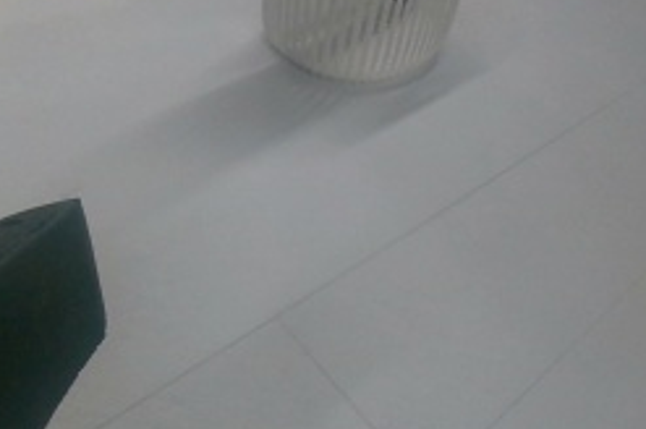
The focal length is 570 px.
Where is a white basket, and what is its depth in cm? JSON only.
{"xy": [359, 11], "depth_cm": 29.9}
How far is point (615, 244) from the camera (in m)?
0.31
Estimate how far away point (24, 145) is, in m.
0.28
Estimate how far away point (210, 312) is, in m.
0.24
